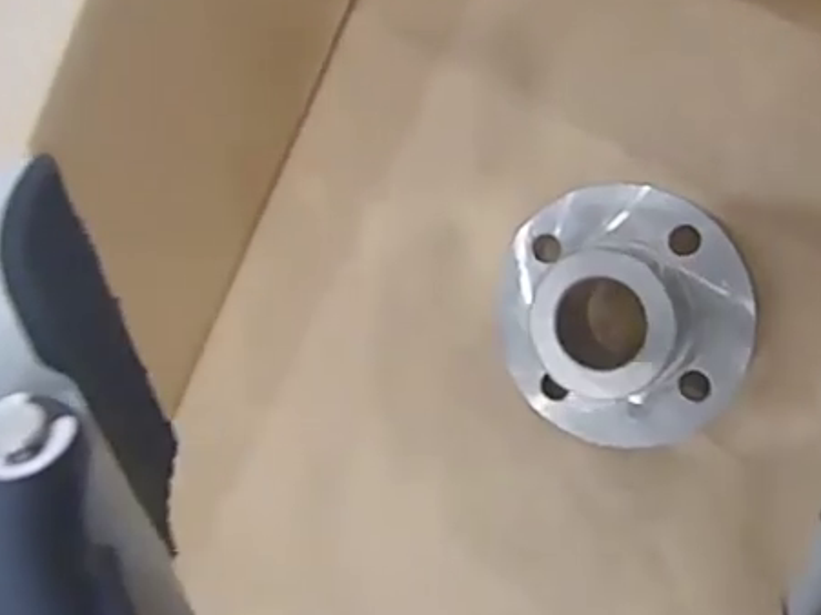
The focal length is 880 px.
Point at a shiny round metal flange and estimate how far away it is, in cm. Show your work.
Position in the image: (623, 292)
Opposite edges: (626, 184), (626, 446)
Span in the image = 446 − 184 = 262 px
Actual span ≈ 5.6 cm
Distance = focal length × actual span ÷ span in the image = 880 × 5.6 ÷ 262 = 18.8 cm
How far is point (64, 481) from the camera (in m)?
0.075
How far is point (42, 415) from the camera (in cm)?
7.9
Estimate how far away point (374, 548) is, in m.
0.215
